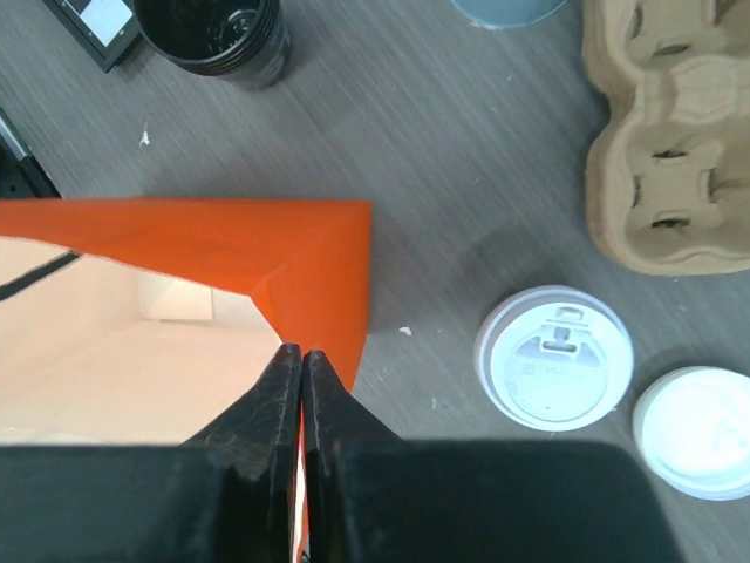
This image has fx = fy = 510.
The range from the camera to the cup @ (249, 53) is 317 mm.
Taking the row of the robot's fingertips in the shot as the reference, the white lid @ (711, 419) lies below it.
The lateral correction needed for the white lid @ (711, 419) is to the right.
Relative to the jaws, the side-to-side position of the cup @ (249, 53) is 35 mm left.
